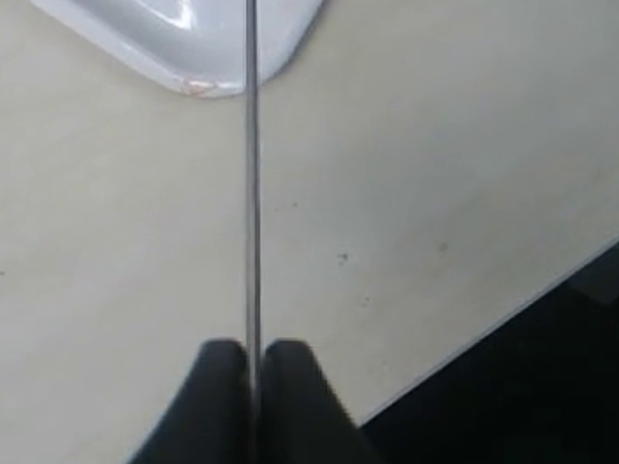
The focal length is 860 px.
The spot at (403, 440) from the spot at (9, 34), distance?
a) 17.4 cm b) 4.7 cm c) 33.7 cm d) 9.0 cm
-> a) 17.4 cm
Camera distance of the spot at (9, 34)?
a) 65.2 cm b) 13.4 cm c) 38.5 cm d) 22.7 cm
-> d) 22.7 cm
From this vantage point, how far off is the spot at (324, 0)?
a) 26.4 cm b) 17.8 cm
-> a) 26.4 cm
